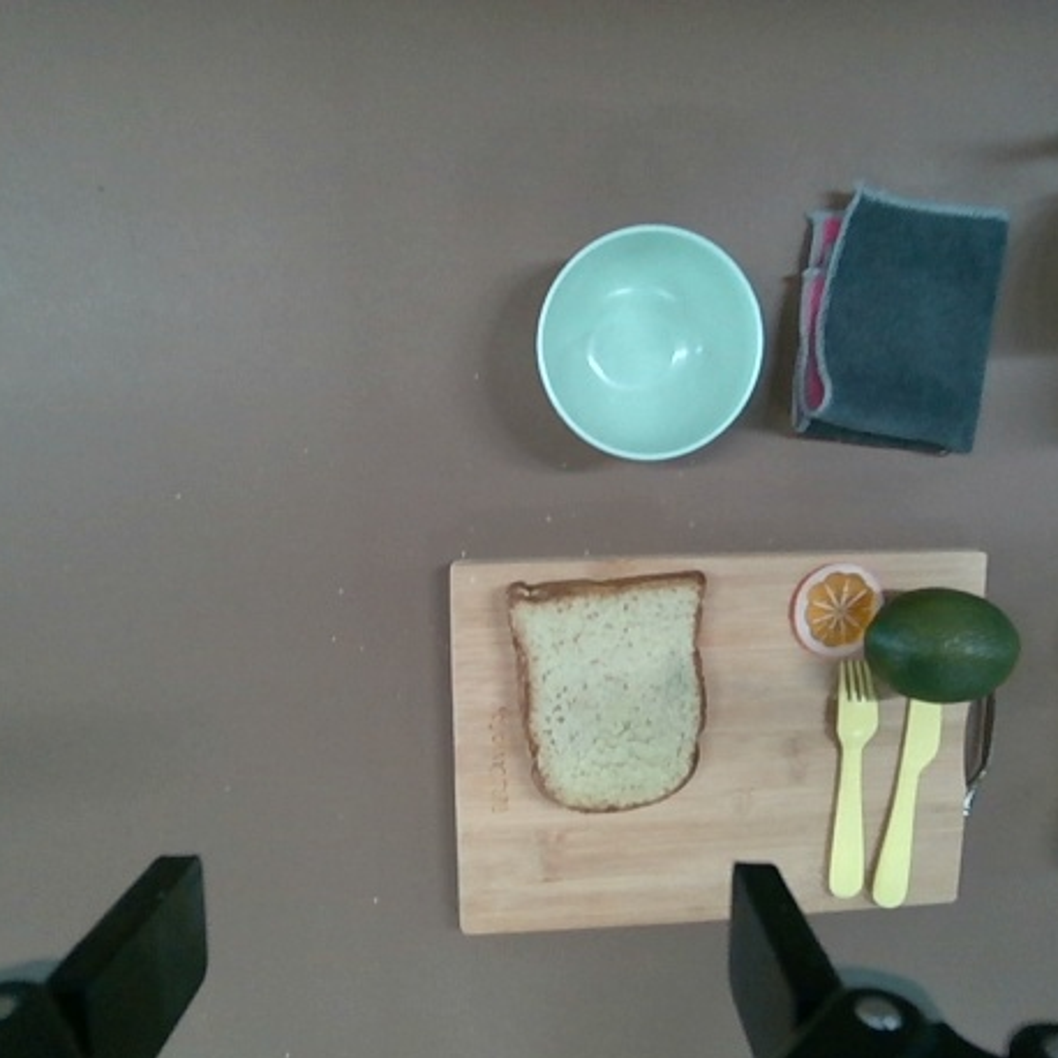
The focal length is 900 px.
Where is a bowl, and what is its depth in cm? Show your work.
Pixel: (650, 317)
Edge pixels: (568, 425), (731, 261)
Apparent size = √((731 − 568)² + (425 − 261)²) = 231 px
Physical size ≈ 11.9 cm
Distance = focal length × physical size / apparent size = 900 × 11.9 / 231 = 46.4 cm
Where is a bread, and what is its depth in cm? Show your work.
Pixel: (613, 703)
Edge pixels: (606, 581), (622, 809)
Apparent size = √((622 − 606)² + (809 − 581)²) = 229 px
Physical size ≈ 14.3 cm
Distance = focal length × physical size / apparent size = 900 × 14.3 / 229 = 56.2 cm
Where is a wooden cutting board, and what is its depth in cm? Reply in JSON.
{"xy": [541, 867], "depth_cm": 55.8}
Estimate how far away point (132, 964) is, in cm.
12.2
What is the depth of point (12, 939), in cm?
55.0
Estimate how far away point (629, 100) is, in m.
0.492
